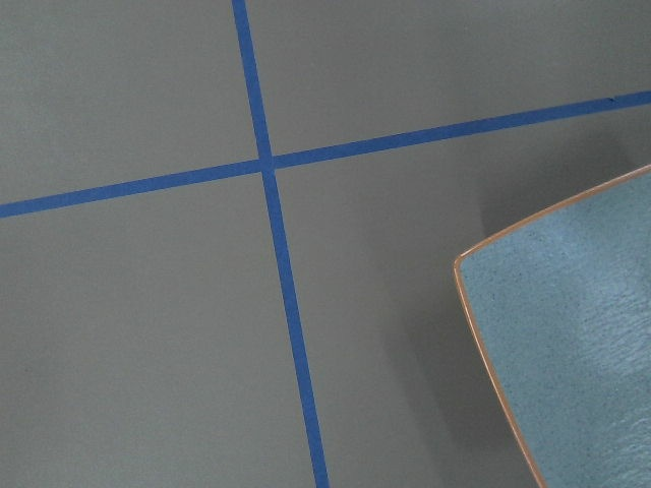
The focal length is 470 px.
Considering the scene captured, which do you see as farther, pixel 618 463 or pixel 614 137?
pixel 614 137

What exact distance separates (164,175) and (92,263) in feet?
0.288

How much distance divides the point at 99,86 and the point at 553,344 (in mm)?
377

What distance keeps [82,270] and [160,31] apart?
19.4 centimetres

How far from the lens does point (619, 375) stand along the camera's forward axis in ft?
1.005

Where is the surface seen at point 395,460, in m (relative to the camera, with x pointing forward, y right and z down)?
(0.361, 0.053, 0.164)

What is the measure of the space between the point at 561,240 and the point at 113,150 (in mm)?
329

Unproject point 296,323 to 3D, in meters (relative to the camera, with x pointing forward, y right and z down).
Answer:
(0.361, -0.022, 0.060)

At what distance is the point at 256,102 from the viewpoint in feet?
1.191

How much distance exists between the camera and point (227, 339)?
0.362 meters

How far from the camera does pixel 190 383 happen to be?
361 millimetres

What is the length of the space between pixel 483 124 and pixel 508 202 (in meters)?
0.063

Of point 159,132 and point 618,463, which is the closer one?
point 618,463

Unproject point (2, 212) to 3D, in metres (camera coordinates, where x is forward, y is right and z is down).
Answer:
(0.362, -0.249, -0.025)

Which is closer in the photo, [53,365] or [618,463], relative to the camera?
[618,463]

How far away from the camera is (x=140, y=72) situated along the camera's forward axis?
363mm

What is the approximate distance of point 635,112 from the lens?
0.362 meters

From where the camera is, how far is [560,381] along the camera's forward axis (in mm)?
307

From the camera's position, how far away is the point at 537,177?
361 millimetres

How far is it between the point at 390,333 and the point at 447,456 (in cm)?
10.4

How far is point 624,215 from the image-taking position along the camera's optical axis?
30.5cm
